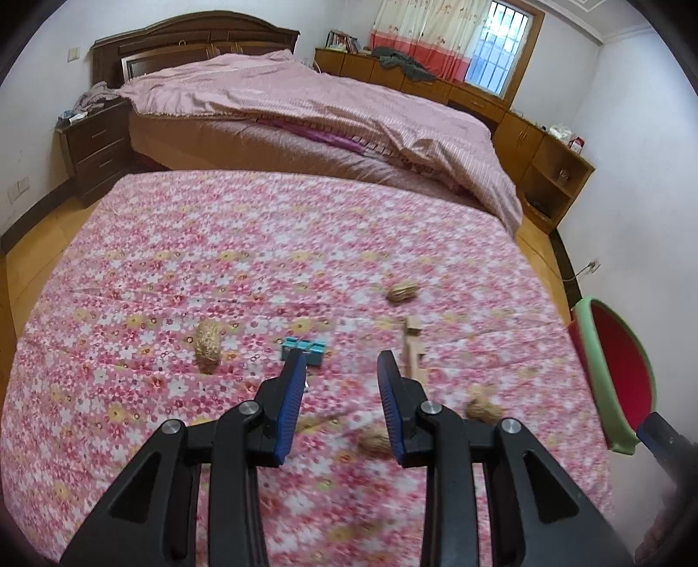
does the camera sit more than 220 in from the spot at (513, 179)
Answer yes or no. -> No.
Measure the straight-line distance from the spot at (513, 179) to the spot at (288, 269). Answer in inches. Use a full sentence. -> The Euclidean distance from the spot at (513, 179) to the spot at (288, 269) measures 115.4 in.
Please compute the straight-line distance between the spot at (533, 182) and the spot at (474, 217). Answer in inches. Use a full sentence. -> The estimated distance from the spot at (474, 217) to the spot at (533, 182) is 99.0 in.
How much distance lies between the spot at (284, 384) and the spot at (224, 368), point to point? Answer in inches. Use a full sentence. -> The actual distance between the spot at (284, 384) and the spot at (224, 368) is close to 3.0 in.
In terms of distance to the camera, which is greater: the spot at (284, 384) or the spot at (392, 298)? Use a full sentence. -> Seen from the camera, of the spot at (284, 384) and the spot at (392, 298) the further one is the spot at (392, 298).
So is the spot at (224, 368) further from the camera than 4 in, would you say? Answer yes or no. -> Yes.
Relative to the camera, is the spot at (474, 217) farther off than the spot at (533, 182)? Answer yes or no. -> No.
